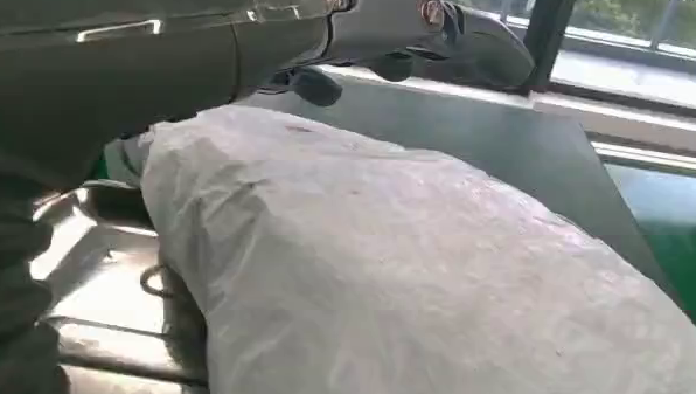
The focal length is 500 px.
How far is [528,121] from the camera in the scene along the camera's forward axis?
0.634 meters

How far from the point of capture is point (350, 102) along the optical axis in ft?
2.043

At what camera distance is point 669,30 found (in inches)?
96.94

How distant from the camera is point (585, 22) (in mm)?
2551

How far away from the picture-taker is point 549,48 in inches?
96.27

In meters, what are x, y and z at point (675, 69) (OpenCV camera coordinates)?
(1.766, -0.689, 2.525)

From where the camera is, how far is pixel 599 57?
2.585 m

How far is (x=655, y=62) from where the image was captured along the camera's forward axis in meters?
2.541

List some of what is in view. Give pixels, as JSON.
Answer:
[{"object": "crinkled parcel", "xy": [454, 316]}]

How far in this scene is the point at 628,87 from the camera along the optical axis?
257.4 centimetres
